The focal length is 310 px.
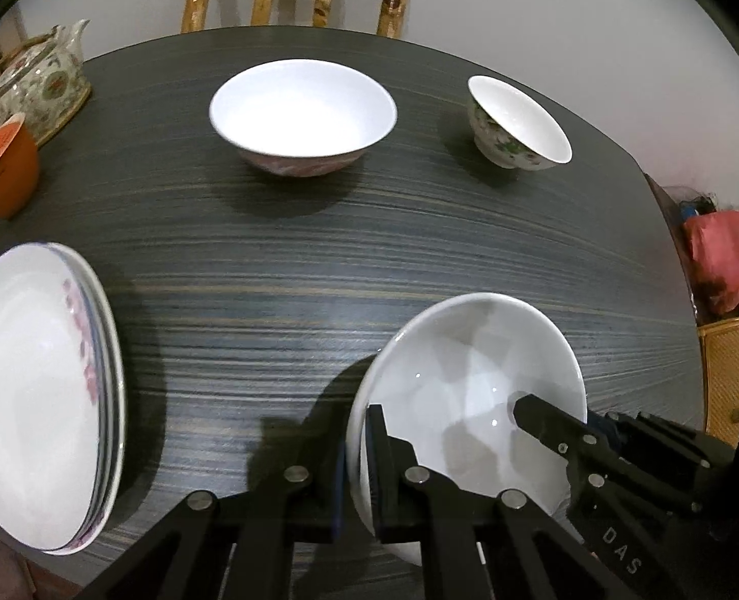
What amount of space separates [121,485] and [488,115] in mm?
325

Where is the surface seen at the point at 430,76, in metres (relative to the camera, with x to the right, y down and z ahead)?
(0.069, -0.248, 0.277)

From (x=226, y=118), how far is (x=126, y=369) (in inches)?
5.87

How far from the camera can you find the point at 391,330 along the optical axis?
6.59 inches

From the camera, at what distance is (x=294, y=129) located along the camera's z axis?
187 millimetres

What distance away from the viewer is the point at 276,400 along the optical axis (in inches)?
5.56

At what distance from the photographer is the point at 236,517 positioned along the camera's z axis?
0.055 meters

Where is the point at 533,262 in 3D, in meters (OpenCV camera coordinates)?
(0.124, -0.031, 0.214)

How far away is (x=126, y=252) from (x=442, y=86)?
32.4cm

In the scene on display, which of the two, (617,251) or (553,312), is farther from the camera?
(617,251)

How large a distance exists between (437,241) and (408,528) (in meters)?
0.167

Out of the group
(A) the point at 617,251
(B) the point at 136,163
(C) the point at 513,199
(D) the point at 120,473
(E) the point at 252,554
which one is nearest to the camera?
(E) the point at 252,554

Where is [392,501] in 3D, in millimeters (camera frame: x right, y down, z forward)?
(6, 48, 65)

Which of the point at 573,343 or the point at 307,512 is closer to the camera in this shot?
the point at 307,512

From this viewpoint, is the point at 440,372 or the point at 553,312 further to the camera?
the point at 553,312

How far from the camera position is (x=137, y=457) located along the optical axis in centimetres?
11.1

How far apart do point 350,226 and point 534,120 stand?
21.8 cm

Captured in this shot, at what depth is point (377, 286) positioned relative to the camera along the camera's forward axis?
0.174 metres

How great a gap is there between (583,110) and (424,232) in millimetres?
472

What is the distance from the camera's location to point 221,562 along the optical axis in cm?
4.8

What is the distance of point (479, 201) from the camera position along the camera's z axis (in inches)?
8.62

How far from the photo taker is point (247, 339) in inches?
5.79

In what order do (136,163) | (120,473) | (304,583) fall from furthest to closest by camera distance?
1. (136,163)
2. (304,583)
3. (120,473)
